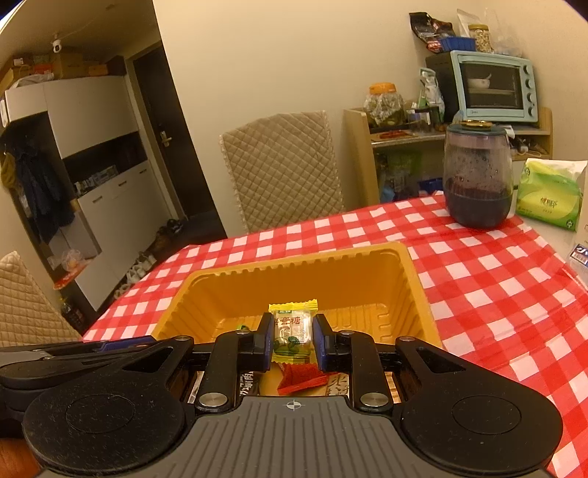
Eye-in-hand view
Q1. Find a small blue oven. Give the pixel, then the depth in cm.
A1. (494, 86), 74 cm

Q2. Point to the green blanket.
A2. Not in the image.

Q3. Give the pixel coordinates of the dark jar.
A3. (478, 177)

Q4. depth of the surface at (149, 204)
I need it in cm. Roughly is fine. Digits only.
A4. 261

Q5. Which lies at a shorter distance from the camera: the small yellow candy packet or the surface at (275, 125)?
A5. small yellow candy packet

